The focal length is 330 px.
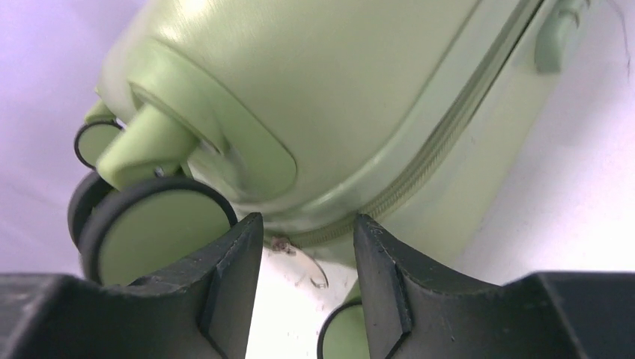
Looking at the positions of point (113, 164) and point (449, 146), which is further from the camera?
point (449, 146)

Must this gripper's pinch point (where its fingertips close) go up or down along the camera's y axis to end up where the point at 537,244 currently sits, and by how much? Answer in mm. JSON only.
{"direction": "down", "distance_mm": 23}

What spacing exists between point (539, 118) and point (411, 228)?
0.171 m

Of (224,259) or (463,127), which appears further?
(463,127)

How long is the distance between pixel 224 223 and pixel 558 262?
195 mm

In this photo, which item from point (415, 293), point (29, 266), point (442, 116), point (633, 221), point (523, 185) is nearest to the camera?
point (415, 293)

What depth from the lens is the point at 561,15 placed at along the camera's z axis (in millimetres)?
184

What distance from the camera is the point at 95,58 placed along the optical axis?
0.532 metres

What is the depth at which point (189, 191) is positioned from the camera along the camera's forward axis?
4.53 inches

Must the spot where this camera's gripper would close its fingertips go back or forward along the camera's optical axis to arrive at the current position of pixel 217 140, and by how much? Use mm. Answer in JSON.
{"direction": "back", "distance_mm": 32}

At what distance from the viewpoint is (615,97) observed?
0.229 metres

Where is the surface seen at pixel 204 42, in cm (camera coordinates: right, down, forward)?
(-3.7, -4.6, 10.9)

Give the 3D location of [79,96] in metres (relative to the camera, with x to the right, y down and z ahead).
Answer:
(-0.400, -0.140, 0.546)

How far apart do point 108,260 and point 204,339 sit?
0.192ft

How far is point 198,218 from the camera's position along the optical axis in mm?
119

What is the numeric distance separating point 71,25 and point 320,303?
56.6 centimetres

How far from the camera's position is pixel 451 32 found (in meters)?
0.134

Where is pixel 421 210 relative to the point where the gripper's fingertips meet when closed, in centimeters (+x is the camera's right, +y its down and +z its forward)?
(5.7, -0.2, 1.3)

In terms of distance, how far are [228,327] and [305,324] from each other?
0.208 metres

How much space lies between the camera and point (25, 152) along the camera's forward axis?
1.803 feet

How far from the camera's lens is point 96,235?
3.95 inches

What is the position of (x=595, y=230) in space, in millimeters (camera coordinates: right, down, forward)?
(166, 31, 190)

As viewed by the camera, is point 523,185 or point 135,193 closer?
point 135,193

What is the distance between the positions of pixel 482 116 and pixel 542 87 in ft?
0.288

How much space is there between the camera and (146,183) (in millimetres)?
109

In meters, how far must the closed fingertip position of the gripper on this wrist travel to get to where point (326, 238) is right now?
0.017

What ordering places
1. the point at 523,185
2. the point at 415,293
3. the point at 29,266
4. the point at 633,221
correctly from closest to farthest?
the point at 415,293
the point at 633,221
the point at 523,185
the point at 29,266
